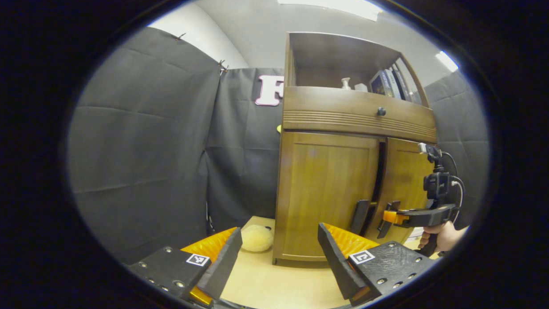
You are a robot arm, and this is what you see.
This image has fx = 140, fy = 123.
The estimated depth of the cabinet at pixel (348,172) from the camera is 365 mm.
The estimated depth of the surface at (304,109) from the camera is 390 mm.
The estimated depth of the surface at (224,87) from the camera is 1024 mm.
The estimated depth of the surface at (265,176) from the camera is 966 mm.
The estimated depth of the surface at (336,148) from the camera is 370 mm.
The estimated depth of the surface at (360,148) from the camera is 355 mm.
